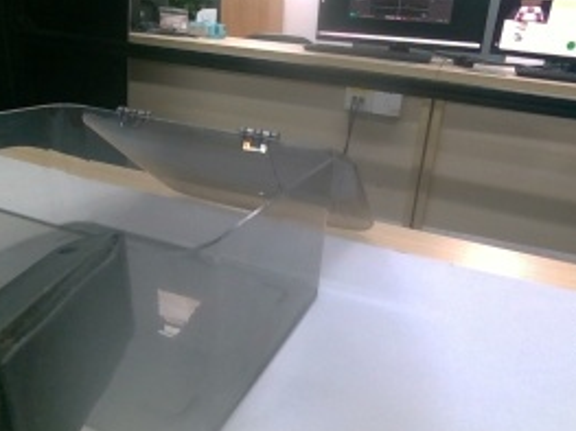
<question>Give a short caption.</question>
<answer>A see-through grey container with a hinged panel sits on a white surface in front of a desk with monitors.</answer>
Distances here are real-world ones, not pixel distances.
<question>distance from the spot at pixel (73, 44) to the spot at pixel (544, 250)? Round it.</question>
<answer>150 centimeters</answer>
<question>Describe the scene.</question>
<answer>A smoky, transparent container with a hinged panel stands on a white-covered table with a wooden edge. Behind it are beige panels with a wall socket and a plugged-in cord. Above them is a desk holding two monitors and some small items.</answer>
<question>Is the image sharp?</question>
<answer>No, it is soft and slightly grainy, with blurred fine detail.</answer>
